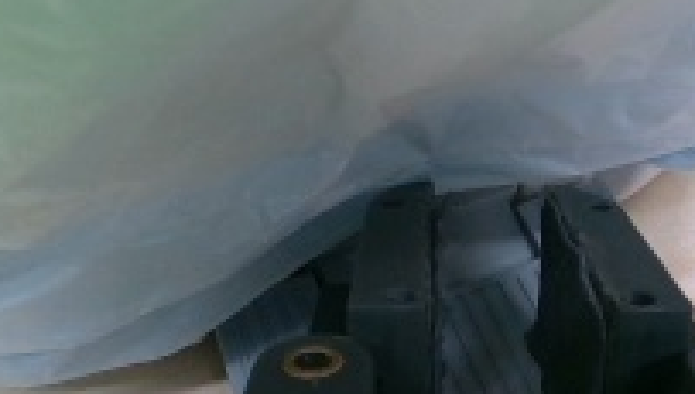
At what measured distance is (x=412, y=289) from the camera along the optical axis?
7.6 centimetres

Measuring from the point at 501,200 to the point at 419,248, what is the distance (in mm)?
44

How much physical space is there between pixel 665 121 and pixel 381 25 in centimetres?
4.8

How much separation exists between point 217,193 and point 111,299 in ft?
0.06

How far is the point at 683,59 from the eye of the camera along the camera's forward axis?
96mm

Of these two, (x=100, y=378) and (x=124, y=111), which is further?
(x=100, y=378)

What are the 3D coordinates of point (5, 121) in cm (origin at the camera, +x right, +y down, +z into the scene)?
(-3.5, -0.8, 8.1)

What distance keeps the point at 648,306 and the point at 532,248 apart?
0.05m

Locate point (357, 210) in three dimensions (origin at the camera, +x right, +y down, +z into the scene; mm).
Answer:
(2, 2, 101)

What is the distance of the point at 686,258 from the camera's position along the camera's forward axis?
0.436 ft

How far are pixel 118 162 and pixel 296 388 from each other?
36 mm

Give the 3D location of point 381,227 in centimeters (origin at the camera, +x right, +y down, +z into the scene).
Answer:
(0.4, 0.4, 8.9)

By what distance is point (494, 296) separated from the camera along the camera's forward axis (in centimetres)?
10.9

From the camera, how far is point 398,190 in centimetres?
9.9

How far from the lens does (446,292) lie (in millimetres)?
112

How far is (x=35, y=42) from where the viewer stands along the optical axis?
7.7cm

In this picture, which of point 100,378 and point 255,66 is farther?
point 100,378

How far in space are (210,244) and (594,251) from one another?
0.05 meters

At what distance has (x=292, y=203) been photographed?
9.4 cm

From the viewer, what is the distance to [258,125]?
0.289ft
